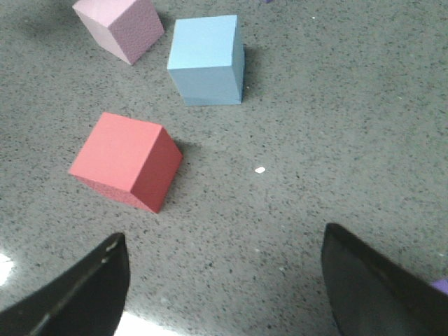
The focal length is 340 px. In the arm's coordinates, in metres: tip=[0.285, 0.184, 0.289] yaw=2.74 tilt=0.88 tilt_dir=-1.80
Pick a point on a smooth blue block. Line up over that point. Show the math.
Smooth blue block: pixel (206, 62)
Spot straight below the gripper: (277, 309)
Gap right in the picture ≈ -0.037 m
Gap up in the picture ≈ 0.193 m
Picture right, in the arm's axes = (cos(yaw), sin(yaw)) = (cos(2.74), sin(2.74)) = (-0.920, 0.391)
Picture up, in the arm's axes = (-sin(yaw), cos(yaw)) = (-0.391, -0.920)
Move = gap right · picture right + gap up · picture up = -0.037 · (-0.920, 0.391) + 0.193 · (-0.391, -0.920) = (-0.041, -0.192) m
Target = tip + move = (0.285, 0.184) + (-0.041, -0.192) = (0.244, -0.008) m
Distance to move = √((-0.041)² + (-0.192)²) = 0.196 m
Lined up before the move (within 0.02 m)? 0.196 ≥ 0.02, so no
